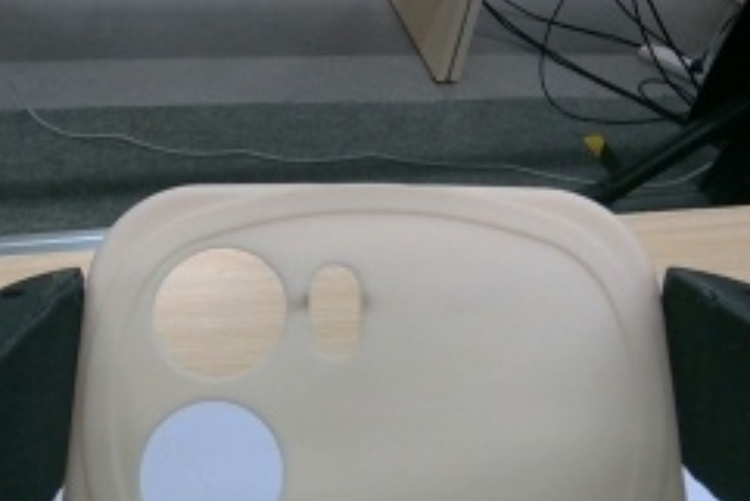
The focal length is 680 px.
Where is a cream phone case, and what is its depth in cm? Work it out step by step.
Pixel: (375, 452)
Edges: (76, 406), (670, 406)
Size in the image = 670 - 76 = 594 px
True size ≈ 8.0 cm
Depth = focal length · true size / size in the image = 680 · 8.0 / 594 = 9.2 cm
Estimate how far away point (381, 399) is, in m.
0.091
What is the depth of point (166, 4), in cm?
182.4
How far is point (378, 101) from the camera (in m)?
1.593
